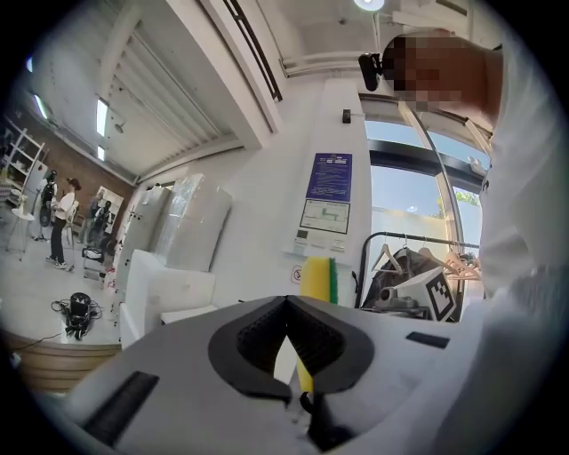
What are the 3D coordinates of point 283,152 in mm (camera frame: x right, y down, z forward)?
(-11, -771, 1261)

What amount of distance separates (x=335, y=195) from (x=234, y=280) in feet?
3.167

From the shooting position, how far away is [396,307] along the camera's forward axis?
14.1cm

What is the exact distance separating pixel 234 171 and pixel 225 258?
3.171 ft

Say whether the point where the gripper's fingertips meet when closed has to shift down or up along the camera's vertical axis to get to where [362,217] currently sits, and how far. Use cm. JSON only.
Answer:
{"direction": "up", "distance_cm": 12.0}

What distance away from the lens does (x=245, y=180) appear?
128.1 cm

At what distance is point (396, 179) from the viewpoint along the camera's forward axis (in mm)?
1138

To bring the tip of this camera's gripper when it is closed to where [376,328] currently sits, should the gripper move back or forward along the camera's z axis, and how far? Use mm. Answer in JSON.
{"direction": "back", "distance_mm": 62}

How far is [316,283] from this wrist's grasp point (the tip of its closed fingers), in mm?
42

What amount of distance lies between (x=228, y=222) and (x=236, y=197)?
0.856ft

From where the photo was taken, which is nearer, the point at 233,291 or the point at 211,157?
the point at 233,291

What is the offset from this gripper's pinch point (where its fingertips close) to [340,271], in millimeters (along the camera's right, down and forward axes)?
(316, 201, 617)

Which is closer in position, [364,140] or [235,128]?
[364,140]

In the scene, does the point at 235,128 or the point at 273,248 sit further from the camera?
the point at 235,128

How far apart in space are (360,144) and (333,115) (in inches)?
24.38

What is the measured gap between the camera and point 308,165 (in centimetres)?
106.0

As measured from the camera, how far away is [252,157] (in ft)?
4.591

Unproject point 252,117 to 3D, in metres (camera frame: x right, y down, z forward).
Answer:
(-0.325, -1.145, 1.142)

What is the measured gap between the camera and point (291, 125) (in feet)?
4.607

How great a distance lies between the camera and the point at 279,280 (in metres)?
0.850

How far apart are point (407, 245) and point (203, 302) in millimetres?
1434

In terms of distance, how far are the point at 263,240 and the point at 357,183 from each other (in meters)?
0.803

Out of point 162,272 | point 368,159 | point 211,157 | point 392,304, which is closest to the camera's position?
point 392,304

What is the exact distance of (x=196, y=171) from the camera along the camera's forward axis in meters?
1.774

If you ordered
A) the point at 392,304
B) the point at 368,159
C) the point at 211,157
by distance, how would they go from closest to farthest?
the point at 392,304, the point at 368,159, the point at 211,157

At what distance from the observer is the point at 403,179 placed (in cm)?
111.4

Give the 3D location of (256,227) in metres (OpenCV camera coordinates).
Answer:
(-0.221, -0.006, 1.050)
